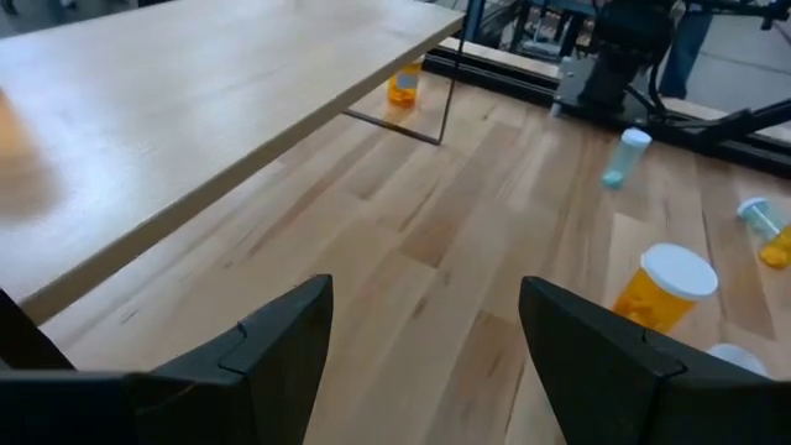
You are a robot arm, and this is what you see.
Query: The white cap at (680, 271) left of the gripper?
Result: no
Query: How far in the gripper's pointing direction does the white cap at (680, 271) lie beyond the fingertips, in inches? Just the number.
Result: 5.7
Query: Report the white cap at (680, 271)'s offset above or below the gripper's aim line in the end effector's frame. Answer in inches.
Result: down 2.5
